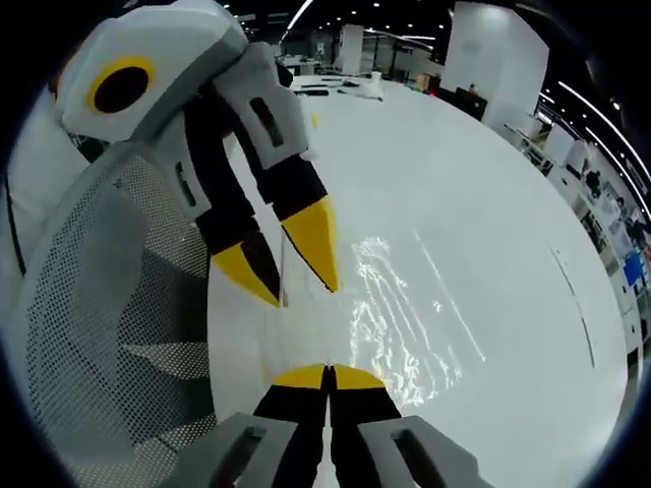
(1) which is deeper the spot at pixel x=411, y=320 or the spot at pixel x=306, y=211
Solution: the spot at pixel x=411, y=320
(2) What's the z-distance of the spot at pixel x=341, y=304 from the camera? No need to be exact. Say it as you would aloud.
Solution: nineteen centimetres
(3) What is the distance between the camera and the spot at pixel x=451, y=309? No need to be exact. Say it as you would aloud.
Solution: nineteen centimetres
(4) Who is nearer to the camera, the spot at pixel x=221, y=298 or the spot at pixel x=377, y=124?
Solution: the spot at pixel x=221, y=298
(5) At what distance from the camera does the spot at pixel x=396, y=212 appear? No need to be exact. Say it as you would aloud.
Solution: twenty-six centimetres
